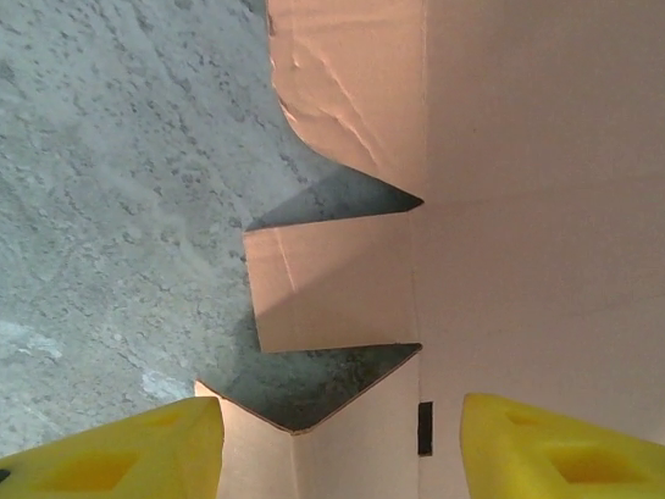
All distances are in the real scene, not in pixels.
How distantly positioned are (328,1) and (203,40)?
32 mm

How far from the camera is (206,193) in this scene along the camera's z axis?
126mm

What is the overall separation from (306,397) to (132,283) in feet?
0.203

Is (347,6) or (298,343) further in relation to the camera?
(298,343)

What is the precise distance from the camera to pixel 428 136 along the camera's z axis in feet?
0.404

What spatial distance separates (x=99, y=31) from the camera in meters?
0.110

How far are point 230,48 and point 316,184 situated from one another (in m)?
0.041

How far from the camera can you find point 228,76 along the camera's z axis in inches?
4.73

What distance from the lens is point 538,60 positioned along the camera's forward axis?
0.123 metres

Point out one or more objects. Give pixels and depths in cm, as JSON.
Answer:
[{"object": "table", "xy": [83, 193], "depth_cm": 11.8}]

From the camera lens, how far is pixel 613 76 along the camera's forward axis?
0.128 meters

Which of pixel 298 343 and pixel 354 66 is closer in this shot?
pixel 354 66

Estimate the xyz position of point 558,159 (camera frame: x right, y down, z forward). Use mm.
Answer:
(62, -25, 131)

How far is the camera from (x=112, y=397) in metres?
0.133

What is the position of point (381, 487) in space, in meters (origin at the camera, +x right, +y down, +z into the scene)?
(0.014, 0.067, 0.135)

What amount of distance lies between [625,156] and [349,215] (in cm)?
8.1

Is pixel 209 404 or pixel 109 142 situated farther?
pixel 109 142

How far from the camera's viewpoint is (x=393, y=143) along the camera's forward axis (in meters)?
0.123
